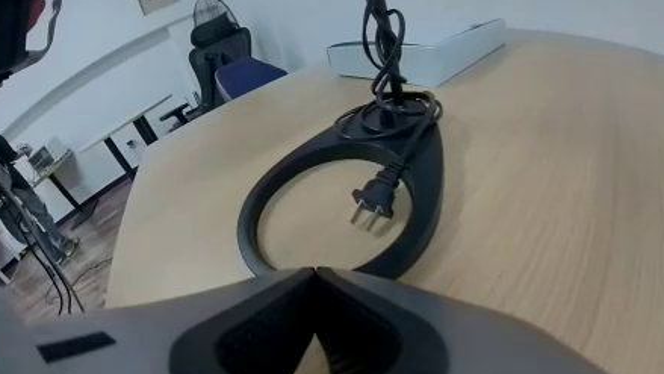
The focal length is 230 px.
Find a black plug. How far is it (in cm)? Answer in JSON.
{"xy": [374, 200], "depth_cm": 14.6}
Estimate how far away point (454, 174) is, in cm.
16.0
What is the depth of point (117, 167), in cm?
220.9
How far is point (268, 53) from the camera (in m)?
2.03
